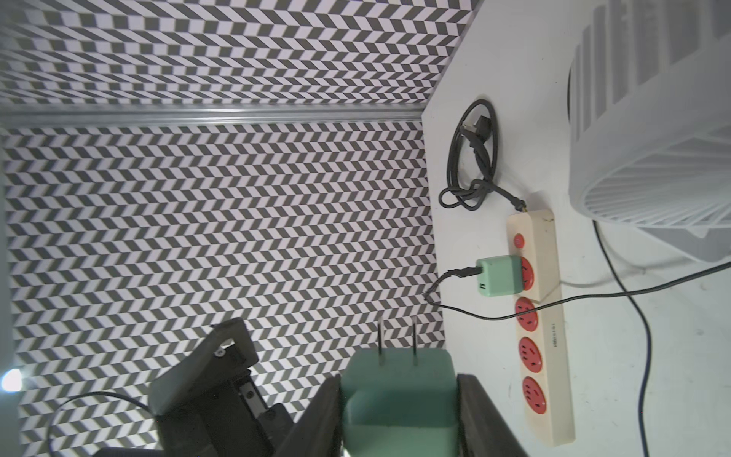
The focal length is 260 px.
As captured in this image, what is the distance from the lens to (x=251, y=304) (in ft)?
2.025

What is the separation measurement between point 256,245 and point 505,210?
547 millimetres

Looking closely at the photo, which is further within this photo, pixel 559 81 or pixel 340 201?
pixel 340 201

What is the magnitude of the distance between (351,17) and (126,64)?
41.2 centimetres

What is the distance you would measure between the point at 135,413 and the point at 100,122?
60.2 centimetres

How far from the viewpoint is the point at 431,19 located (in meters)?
0.427

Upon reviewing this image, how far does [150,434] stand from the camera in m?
0.579

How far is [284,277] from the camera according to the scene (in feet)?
2.073

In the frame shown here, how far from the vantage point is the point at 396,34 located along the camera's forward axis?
45.2cm

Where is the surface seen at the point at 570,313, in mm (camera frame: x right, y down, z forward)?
(194, 72, 263)

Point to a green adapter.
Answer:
[498,276]

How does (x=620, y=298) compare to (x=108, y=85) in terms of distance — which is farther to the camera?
(x=108, y=85)

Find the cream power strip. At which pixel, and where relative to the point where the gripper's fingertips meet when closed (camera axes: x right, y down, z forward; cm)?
(550, 349), offset (18.1, 6.1, 18.1)

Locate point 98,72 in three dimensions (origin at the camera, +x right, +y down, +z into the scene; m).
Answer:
(-0.518, -0.282, 0.465)

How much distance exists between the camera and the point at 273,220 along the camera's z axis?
0.624 metres

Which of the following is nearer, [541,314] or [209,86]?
[541,314]

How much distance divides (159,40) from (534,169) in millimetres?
598

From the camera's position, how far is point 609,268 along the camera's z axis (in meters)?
0.223

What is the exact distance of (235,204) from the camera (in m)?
0.606
